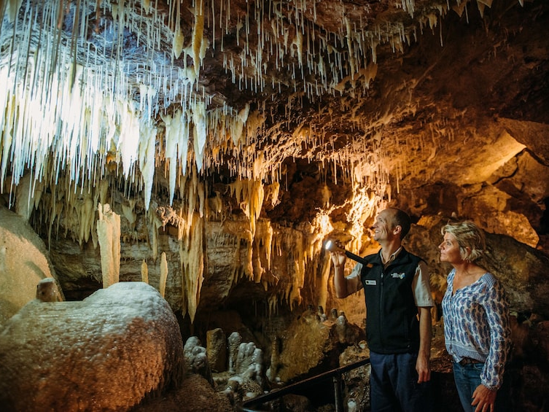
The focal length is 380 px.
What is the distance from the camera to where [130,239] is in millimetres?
8322

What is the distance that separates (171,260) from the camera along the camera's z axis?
8816 millimetres

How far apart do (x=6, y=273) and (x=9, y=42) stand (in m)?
3.13

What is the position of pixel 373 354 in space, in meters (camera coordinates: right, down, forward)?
(0.69, 1.03, 2.61)

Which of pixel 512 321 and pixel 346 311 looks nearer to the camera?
pixel 512 321

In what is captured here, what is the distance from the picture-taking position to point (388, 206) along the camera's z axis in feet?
30.5

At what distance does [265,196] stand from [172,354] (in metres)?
5.12

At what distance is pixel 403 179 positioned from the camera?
8828mm

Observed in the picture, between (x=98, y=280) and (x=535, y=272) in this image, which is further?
(x=98, y=280)

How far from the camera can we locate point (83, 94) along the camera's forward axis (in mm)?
4690

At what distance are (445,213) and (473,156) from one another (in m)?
2.08

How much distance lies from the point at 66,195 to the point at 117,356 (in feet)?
16.9

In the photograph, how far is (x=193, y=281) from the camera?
8546 mm

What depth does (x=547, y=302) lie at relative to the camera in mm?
6487

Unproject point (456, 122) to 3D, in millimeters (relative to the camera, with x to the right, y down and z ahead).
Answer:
(3233, -1493, 6659)

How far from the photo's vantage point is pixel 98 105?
4.98 meters

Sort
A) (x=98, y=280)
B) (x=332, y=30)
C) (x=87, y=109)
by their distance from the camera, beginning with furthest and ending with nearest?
(x=98, y=280)
(x=87, y=109)
(x=332, y=30)

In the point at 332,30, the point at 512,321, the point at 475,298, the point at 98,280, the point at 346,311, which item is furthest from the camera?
the point at 346,311

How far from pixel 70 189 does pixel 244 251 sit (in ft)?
13.3

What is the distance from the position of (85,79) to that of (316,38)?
9.06 feet

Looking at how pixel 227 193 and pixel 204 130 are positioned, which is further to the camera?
pixel 227 193

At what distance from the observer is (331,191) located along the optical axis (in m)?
8.72

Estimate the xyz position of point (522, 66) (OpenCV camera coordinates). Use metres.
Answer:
(3.54, -1.99, 5.33)
